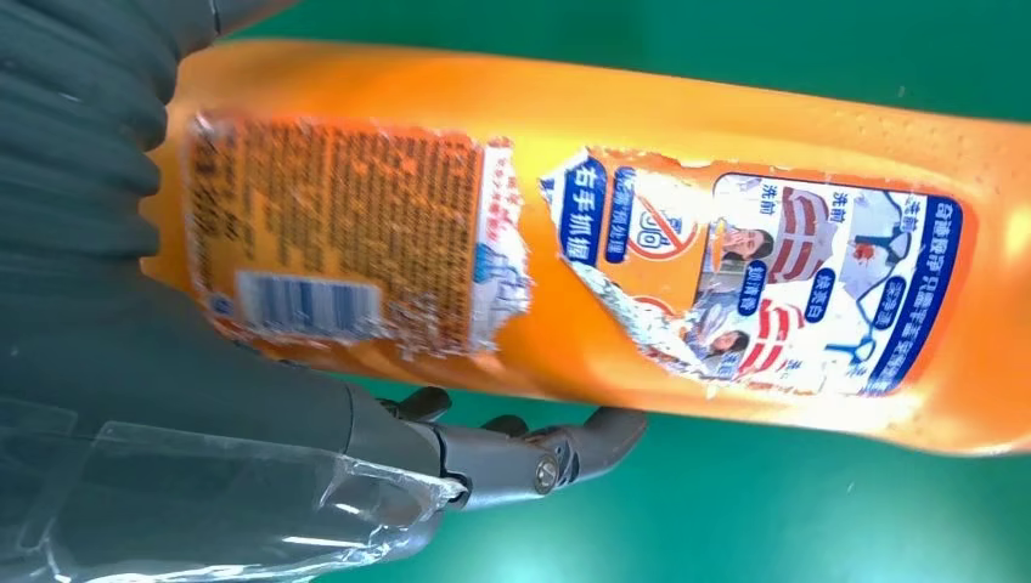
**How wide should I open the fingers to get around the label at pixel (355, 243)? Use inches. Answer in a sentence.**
The span of the label at pixel (355, 243) from edge to edge is 2.0 inches.

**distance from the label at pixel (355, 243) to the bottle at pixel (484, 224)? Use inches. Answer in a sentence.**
distance from the label at pixel (355, 243) to the bottle at pixel (484, 224) is roughly 1.1 inches

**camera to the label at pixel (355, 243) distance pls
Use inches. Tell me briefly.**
The depth at the label at pixel (355, 243) is 4.6 inches.

